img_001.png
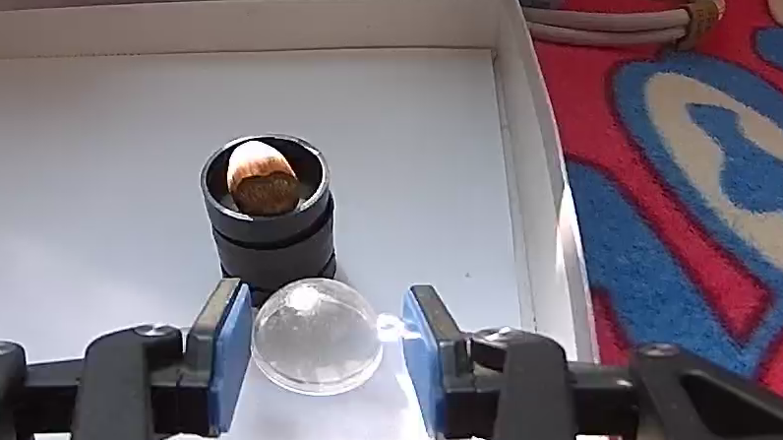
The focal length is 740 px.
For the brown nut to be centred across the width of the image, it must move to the right.
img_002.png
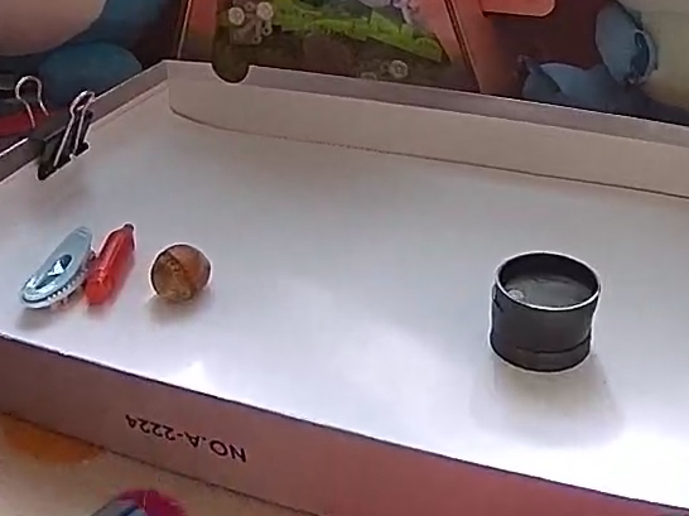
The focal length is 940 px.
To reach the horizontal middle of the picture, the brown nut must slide right.
